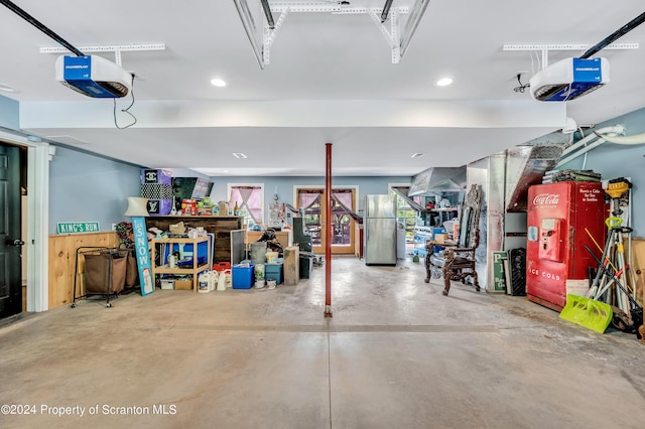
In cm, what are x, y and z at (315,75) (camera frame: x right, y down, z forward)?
(-6, -132, 248)

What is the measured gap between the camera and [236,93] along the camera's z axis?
286cm

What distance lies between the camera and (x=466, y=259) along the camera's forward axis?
15.3 ft

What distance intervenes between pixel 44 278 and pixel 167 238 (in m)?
1.59

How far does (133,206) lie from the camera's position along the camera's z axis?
15.7 ft

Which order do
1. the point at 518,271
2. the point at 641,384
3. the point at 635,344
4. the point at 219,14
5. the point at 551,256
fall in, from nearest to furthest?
the point at 219,14 → the point at 641,384 → the point at 635,344 → the point at 551,256 → the point at 518,271

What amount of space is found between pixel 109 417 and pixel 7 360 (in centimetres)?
157

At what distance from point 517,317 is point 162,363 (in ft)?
13.4

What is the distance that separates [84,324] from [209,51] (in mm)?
3426

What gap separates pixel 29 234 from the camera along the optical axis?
3.46 metres

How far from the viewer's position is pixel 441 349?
8.53 feet

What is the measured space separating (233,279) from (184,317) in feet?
4.40

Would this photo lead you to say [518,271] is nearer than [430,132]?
No

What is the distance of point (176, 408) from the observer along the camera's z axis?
6.00 feet

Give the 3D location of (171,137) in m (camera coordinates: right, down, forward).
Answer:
(-1.98, -1.01, 3.45)

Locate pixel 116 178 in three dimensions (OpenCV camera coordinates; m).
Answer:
(-3.77, -0.65, 4.81)

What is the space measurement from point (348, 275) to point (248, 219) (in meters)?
4.27

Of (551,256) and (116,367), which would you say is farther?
(551,256)

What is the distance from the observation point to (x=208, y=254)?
5.10m

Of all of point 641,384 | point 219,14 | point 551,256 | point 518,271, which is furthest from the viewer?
point 518,271

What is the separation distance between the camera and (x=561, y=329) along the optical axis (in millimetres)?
3055

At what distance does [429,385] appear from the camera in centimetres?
207

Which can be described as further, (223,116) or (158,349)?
(223,116)
